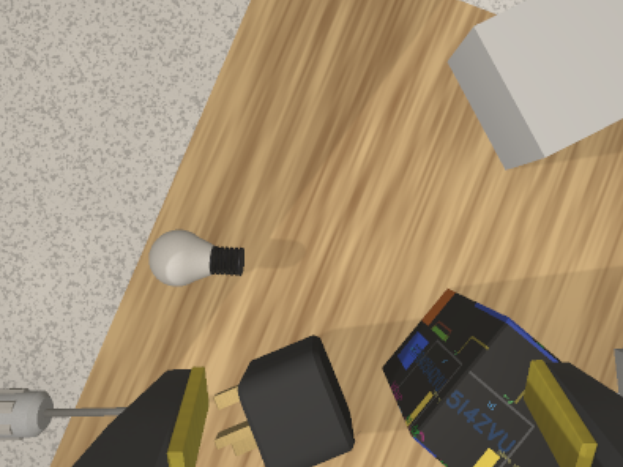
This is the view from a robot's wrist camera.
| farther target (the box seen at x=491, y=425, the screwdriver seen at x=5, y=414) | The screwdriver. |
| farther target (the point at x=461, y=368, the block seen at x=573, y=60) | The block seen at x=573, y=60. |
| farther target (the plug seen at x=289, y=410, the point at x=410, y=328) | The point at x=410, y=328. |
